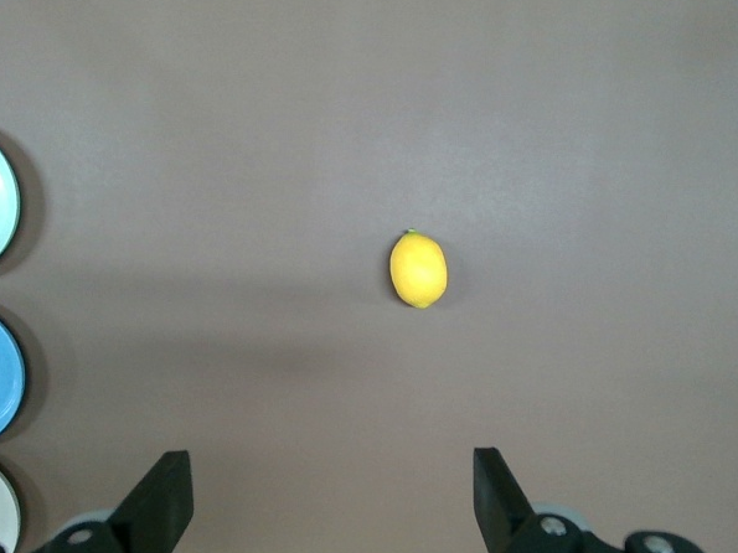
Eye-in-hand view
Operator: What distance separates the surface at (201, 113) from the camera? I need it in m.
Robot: 0.575 metres
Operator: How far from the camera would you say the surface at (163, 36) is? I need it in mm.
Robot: 566 millimetres
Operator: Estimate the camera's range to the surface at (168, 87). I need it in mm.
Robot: 572 millimetres
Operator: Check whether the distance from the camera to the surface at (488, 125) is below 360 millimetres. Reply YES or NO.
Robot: NO
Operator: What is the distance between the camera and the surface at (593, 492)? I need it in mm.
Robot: 618 millimetres
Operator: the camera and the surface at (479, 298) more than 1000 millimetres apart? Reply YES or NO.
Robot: NO
